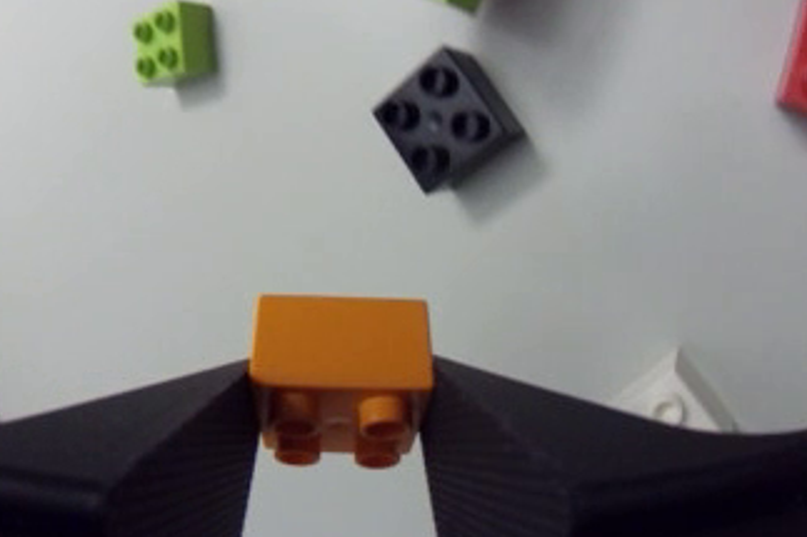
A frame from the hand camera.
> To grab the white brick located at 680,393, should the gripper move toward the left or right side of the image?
Right
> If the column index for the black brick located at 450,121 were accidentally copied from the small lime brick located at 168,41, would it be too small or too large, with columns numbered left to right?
Too small
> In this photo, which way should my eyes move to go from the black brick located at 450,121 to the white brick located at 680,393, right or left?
Right
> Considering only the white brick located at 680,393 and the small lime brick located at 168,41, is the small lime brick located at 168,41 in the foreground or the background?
The background
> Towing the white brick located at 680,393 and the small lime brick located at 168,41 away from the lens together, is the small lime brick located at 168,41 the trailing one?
No
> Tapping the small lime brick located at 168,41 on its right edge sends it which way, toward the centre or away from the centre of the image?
Away from the centre
